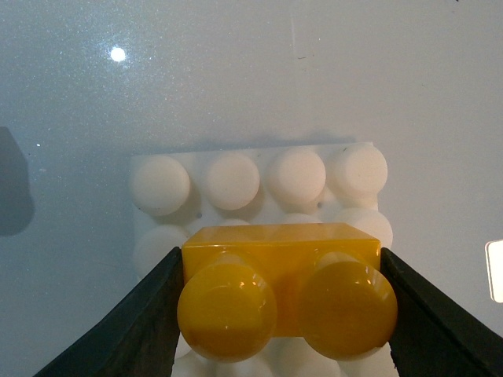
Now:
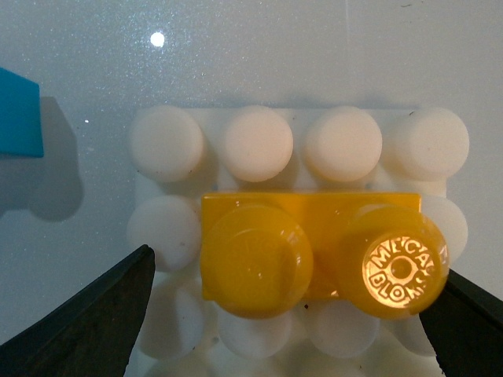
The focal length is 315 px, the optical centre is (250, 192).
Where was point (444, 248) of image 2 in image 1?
moved
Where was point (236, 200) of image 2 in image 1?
moved
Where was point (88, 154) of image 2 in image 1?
[39, 176]
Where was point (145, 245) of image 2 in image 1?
on the gripper
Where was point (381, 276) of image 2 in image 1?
moved
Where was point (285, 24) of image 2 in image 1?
[207, 70]
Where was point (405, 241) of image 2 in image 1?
moved
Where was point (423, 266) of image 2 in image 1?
moved
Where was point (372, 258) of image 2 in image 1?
moved
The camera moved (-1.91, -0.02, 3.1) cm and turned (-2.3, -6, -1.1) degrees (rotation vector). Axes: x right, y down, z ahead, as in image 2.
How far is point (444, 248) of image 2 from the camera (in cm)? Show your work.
In image 1: it moved, so can't triangulate
Depth ≈ 6.8 cm
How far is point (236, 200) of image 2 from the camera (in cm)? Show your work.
In image 1: it moved, so can't triangulate
Depth ≈ 9.3 cm
